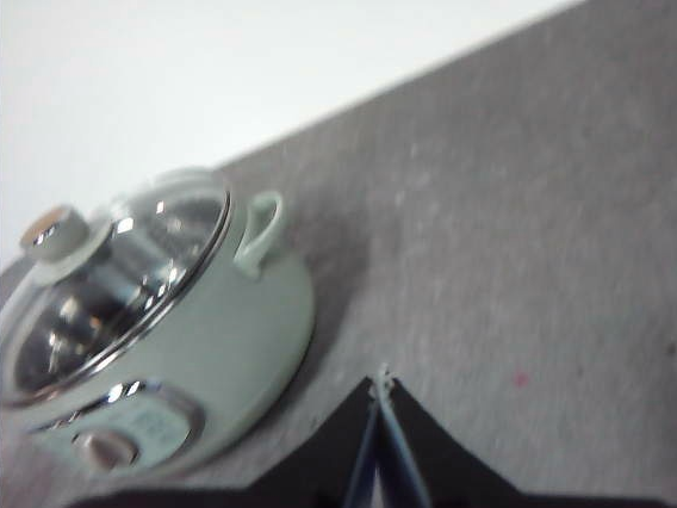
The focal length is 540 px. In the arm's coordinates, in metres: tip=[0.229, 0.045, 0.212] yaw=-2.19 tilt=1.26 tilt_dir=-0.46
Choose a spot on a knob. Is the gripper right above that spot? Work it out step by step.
Knob: at (106, 450)
Where the gripper would land: below the image
Gap right in the image ≈ -0.257 m
Gap up in the image ≈ 0.123 m
Image right, in the arm's axes = (cos(yaw), sin(yaw)) = (cos(-2.19), sin(-2.19)) = (-0.580, -0.814)
Image up, in the arm's axes = (-sin(yaw), cos(yaw)) = (0.814, -0.580)
Move = gap right × image right + gap up × image up = -0.257 × (-0.580, -0.814) + 0.123 × (0.814, -0.580) = (0.249, 0.138) m
Goal = tip + move = (0.229, 0.045) + (0.249, 0.138) = (0.478, 0.183) m
Distance to move = √(0.249² + 0.138²) = 0.285 m
Lined up (within 0.02 m)? 0.285 ≥ 0.02, so no
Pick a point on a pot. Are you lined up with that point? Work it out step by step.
Pot: at (154, 330)
Where the gripper would land: below the image
Gap right in the image ≈ -0.195 m
Gap up in the image ≈ 0.165 m
Image right, in the arm's axes = (cos(yaw), sin(yaw)) = (cos(-2.19), sin(-2.19)) = (-0.580, -0.814)
Image up, in the arm's axes = (-sin(yaw), cos(yaw)) = (0.814, -0.580)
Move = gap right × image right + gap up × image up = -0.195 × (-0.580, -0.814) + 0.165 × (0.814, -0.580) = (0.247, 0.063) m
Goal = tip + move = (0.229, 0.045) + (0.247, 0.063) = (0.476, 0.108) m
Distance to move = √(0.247² + 0.063²) = 0.255 m
Lined up (within 0.02 m)? 0.255 ≥ 0.02, so no
